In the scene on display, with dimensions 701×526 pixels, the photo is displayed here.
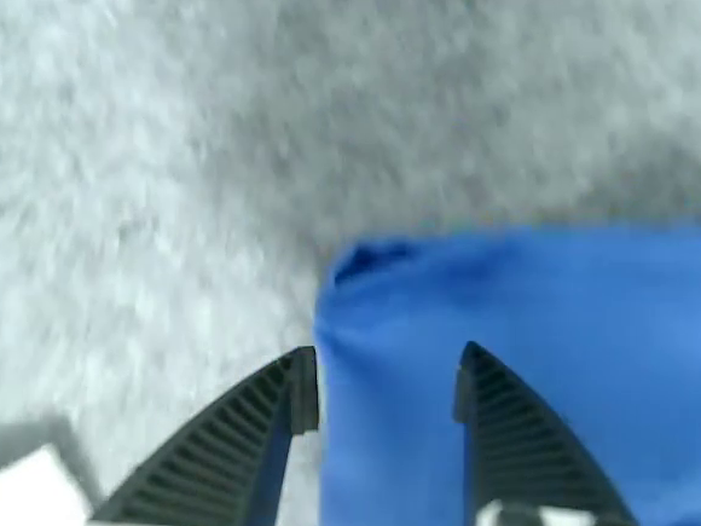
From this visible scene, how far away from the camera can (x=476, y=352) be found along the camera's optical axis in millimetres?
124

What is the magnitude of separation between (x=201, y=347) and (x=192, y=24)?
0.082 m

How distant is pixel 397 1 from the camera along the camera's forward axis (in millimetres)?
126

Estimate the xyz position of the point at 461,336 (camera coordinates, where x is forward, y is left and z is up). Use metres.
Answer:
(0.146, -0.030, -0.020)

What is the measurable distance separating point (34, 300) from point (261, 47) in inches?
3.55

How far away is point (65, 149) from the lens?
5.34 inches

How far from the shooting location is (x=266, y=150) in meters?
0.136

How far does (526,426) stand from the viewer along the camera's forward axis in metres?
0.098

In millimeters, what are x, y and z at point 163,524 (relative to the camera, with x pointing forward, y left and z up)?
(78, 27, -37)

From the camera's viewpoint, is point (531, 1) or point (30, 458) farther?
point (30, 458)

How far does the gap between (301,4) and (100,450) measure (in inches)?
5.31

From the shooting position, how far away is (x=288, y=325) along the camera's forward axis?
0.149 m

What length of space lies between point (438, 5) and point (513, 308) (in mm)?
78

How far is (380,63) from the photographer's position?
0.130 meters

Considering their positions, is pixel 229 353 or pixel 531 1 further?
pixel 229 353

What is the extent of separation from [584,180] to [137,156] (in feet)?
0.367

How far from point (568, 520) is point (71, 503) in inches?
5.43

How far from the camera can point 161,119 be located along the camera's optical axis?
134mm

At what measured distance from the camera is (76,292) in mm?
147

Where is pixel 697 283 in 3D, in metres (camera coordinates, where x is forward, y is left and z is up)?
(0.142, -0.090, -0.005)
